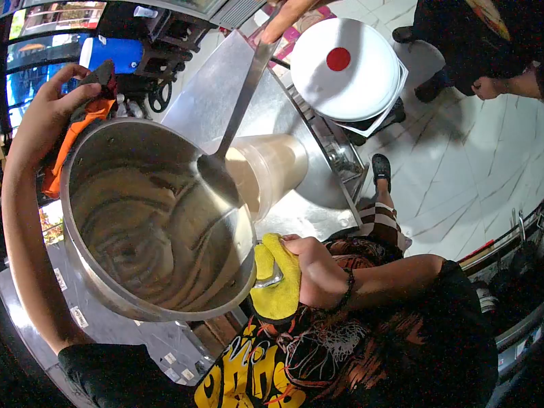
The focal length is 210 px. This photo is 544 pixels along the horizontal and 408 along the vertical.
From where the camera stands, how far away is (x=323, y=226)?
0.528 m

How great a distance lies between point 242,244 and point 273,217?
29.8 centimetres

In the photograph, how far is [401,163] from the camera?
101.4cm

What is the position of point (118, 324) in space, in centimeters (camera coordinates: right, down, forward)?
(-80.2, 66.6, 74.6)

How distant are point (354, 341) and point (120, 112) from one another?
2393mm

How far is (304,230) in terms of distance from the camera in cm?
56.2

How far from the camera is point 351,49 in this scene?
1.102 ft

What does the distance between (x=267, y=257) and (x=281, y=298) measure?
0.186ft

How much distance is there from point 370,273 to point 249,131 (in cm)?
45.6

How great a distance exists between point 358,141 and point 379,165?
18.3cm

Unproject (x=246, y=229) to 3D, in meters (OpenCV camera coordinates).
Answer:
(-0.040, 0.040, 0.322)

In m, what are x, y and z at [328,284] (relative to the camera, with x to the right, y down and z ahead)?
(0.064, 0.091, 0.217)

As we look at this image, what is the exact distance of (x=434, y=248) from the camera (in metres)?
1.012

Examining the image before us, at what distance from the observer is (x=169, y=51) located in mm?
1372

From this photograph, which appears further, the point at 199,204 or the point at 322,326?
the point at 199,204

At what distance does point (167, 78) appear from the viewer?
1590mm

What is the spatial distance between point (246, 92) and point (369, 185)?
1122 millimetres

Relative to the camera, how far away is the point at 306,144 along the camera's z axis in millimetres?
478

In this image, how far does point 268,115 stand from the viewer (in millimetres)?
494
